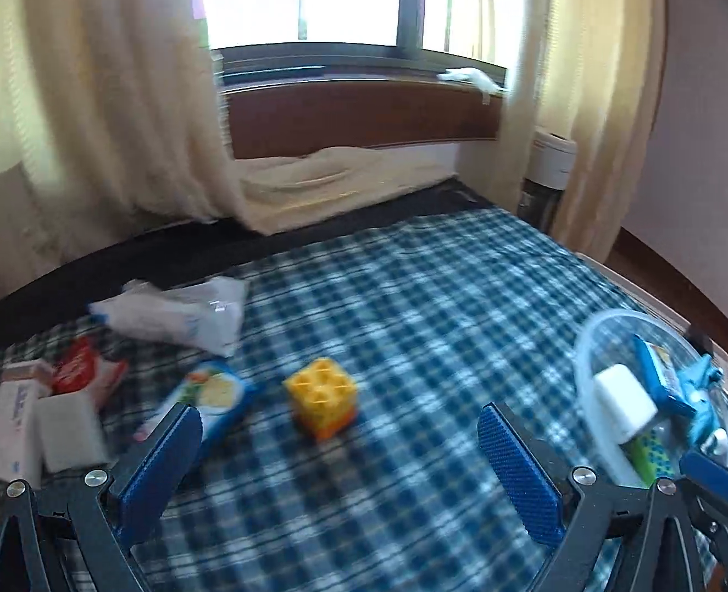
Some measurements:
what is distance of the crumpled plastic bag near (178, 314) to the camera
around 0.232 m

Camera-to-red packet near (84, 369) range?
around 0.194 m

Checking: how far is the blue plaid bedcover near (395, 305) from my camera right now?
around 0.308 m

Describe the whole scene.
Gripper jaws with blue pads reach over a surface covered in blue and white checked cloth, where a yellow and orange block sits among several packets and other small items. A clear round container holding more items is on the right. Behind the surface are beige curtains and a window letting in bright light.

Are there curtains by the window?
Yes, there are.

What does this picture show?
It shows a gripper over a checked cloth with a yellow and orange block, some packets and a container of small items, in front of a curtained window.

